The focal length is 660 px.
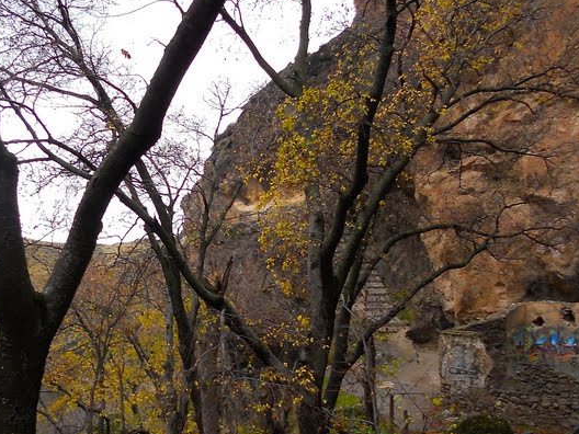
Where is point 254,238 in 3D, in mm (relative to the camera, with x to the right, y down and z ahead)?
(-906, 546, 16611)

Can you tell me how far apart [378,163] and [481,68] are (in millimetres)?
1747

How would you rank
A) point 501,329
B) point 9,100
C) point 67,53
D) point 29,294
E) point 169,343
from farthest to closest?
point 501,329 > point 169,343 > point 67,53 > point 9,100 > point 29,294

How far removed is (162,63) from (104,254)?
7.85 meters

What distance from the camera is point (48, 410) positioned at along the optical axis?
13549 mm

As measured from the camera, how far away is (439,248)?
63.2 feet

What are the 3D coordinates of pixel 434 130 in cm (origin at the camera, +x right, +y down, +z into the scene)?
(180, -108, 884)

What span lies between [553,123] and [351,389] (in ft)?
30.3

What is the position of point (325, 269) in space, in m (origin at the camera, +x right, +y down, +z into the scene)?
(0.38, 0.61, 7.73)

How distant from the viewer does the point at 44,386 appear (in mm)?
14160

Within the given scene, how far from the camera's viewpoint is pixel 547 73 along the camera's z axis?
9020 mm

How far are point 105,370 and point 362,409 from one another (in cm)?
540

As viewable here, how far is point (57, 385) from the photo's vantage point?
41.2 feet

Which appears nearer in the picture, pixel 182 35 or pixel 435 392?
pixel 182 35

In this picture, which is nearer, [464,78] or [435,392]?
[464,78]

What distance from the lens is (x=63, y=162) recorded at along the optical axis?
24.3 ft

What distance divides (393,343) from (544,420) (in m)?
6.23

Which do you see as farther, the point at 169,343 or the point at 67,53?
the point at 169,343

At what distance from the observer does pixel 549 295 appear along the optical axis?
1749 centimetres

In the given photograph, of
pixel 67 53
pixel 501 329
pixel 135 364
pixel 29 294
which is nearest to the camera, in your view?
pixel 29 294

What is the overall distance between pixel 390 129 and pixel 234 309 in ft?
11.0

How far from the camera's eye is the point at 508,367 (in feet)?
57.8

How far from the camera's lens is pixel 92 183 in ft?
13.3
